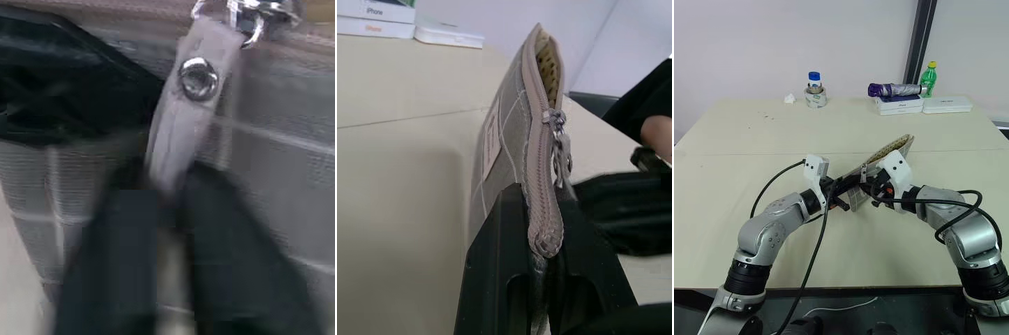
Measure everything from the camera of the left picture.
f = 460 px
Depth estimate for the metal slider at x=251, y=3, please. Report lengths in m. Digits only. 0.082
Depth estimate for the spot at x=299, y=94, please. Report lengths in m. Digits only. 0.088
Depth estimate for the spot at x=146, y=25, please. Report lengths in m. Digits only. 0.089
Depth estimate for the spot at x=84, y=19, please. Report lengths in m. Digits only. 0.088
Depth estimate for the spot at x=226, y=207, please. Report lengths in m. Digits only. 0.077
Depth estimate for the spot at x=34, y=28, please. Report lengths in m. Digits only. 0.084
